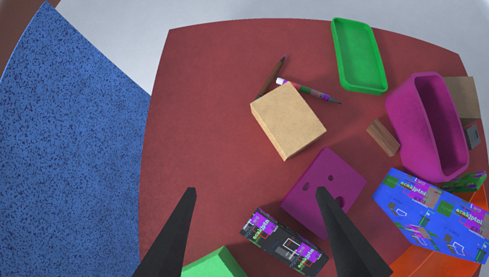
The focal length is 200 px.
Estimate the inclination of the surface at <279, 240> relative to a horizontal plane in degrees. Around 0°.
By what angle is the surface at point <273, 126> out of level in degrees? Around 0°.
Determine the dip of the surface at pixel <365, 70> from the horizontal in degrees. Around 0°.
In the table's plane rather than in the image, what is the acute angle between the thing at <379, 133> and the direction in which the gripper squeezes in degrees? Around 48°.
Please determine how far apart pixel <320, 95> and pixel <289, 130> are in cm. Around 9.5 centimetres.
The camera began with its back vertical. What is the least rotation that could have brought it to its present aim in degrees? Around 75°.
